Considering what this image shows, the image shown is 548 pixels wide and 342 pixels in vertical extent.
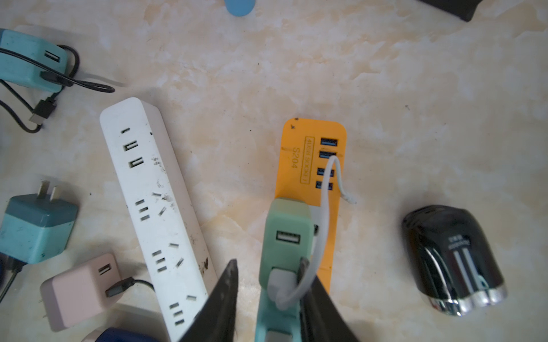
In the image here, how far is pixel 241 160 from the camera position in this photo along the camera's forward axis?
0.595 ft

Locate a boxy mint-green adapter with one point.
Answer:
(286,237)

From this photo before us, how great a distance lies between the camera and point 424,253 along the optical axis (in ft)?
0.48

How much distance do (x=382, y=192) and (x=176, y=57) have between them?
23.0 centimetres

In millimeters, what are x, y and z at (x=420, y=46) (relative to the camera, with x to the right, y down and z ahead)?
(144, -103, 179)

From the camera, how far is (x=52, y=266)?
0.605 ft

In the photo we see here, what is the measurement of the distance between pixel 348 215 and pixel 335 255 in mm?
36

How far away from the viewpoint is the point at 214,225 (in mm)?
180

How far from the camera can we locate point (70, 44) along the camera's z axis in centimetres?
19.4

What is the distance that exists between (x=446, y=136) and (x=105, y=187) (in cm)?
32.4

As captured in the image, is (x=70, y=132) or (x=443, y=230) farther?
(x=70, y=132)

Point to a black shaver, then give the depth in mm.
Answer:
(450, 257), 139 mm

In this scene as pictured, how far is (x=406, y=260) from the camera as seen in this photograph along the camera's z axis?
0.562 ft

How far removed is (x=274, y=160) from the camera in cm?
18.0

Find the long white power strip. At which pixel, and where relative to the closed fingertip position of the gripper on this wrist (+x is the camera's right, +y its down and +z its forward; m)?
[153, 207], offset (-0.094, -0.017, 0.062)

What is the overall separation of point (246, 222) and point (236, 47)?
6.17 inches

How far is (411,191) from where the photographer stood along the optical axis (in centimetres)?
17.4

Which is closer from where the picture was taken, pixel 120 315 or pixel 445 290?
pixel 445 290

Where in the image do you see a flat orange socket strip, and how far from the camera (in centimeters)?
(296,154), 14.8 centimeters

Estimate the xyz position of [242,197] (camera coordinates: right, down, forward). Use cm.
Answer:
(-2.3, 2.9, 18.0)
